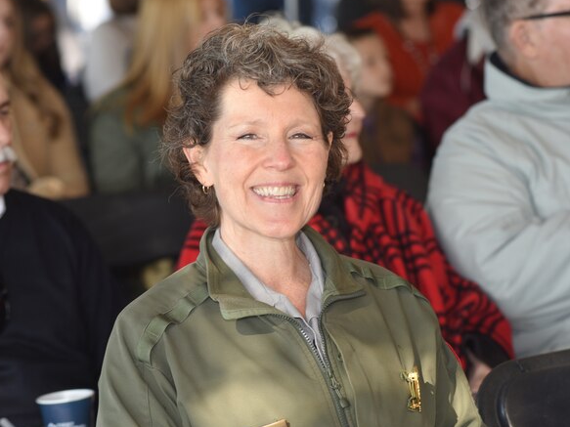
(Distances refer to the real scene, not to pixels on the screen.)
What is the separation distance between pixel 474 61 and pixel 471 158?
1.63 m

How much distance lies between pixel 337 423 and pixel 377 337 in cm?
20

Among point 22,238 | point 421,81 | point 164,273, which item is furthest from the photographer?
point 421,81

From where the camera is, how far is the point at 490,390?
7.19 feet

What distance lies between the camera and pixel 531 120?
3.06m

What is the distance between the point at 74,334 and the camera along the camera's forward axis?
8.83ft

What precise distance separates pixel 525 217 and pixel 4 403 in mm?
1486

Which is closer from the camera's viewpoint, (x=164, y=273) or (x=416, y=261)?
(x=416, y=261)

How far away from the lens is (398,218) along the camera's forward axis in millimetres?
2845

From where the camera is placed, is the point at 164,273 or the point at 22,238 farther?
the point at 164,273

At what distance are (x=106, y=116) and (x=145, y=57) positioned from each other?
332 mm

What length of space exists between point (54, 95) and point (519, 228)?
237 centimetres

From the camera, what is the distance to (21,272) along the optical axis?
2.66 m

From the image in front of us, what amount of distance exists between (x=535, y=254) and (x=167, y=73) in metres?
2.01

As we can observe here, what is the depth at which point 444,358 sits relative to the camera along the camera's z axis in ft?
6.66

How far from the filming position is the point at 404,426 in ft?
6.14

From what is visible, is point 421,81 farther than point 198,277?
Yes

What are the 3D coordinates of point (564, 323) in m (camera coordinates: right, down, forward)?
(0.78, 0.31, 2.84)

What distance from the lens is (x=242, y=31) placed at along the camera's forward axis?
6.47 ft

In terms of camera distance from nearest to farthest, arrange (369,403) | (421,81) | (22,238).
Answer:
(369,403)
(22,238)
(421,81)

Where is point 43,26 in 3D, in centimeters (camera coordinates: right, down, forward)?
(-138, -107, 589)

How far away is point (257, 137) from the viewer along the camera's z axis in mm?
1937

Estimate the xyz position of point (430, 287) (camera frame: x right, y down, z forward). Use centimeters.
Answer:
(39, 20, 274)
